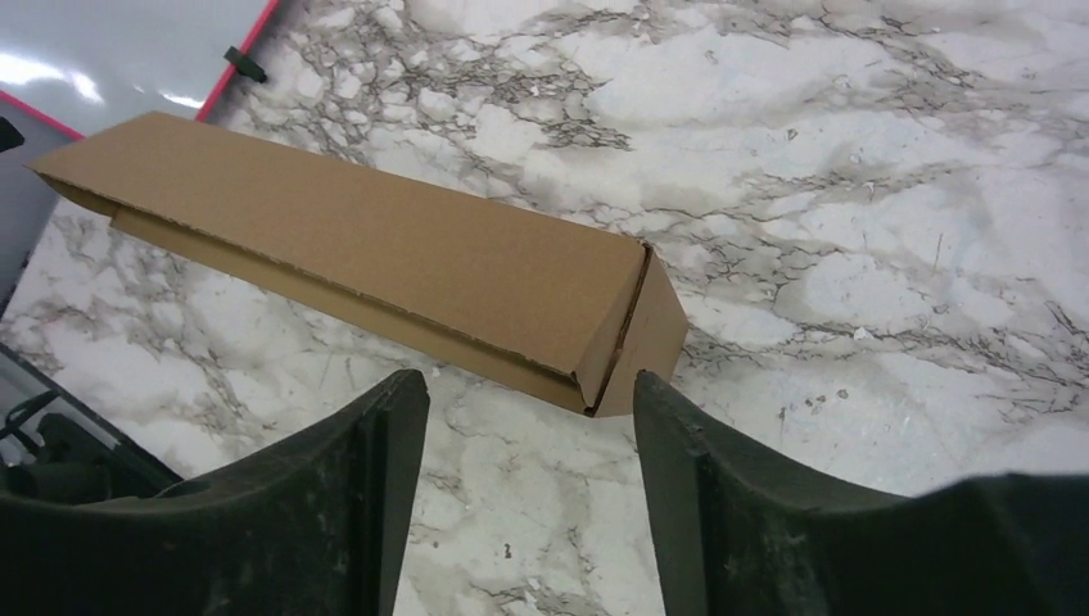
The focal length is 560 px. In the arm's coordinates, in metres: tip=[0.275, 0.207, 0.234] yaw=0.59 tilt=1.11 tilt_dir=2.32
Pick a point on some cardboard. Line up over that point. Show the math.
Cardboard: at (527, 295)
Going straight down, the gripper lands at: (567, 391)
Gap right in the image ≈ -0.010 m
Gap up in the image ≈ 0.031 m
Image right, in the arm's axes = (cos(yaw), sin(yaw)) = (cos(0.59), sin(0.59)) = (0.831, 0.556)
Image up, in the arm's axes = (-sin(yaw), cos(yaw)) = (-0.556, 0.831)
Move = gap right × image right + gap up × image up = -0.010 × (0.831, 0.556) + 0.031 × (-0.556, 0.831) = (-0.026, 0.020) m
New position = tip + move = (0.275, 0.207) + (-0.026, 0.020) = (0.249, 0.227) m
Length of the move = √((-0.026)² + 0.020²) = 0.033 m
Lined up already (within 0.02 m)? 0.033 ≥ 0.02, so no
